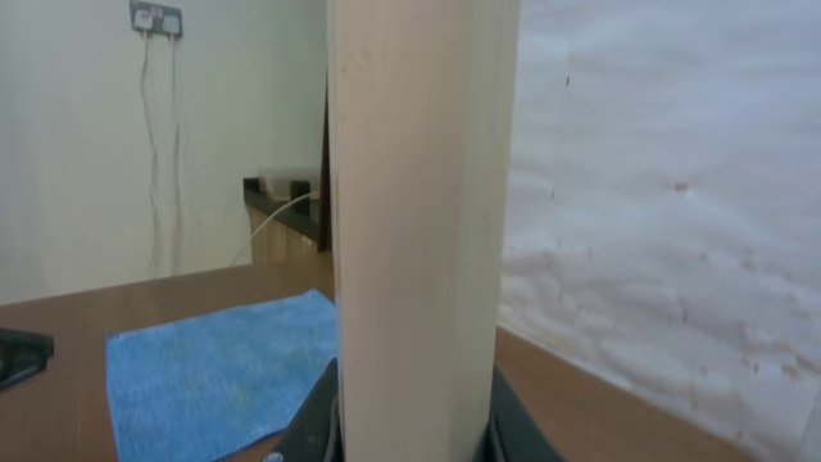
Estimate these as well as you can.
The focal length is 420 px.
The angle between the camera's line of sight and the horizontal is 15°.
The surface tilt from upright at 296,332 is 90°.
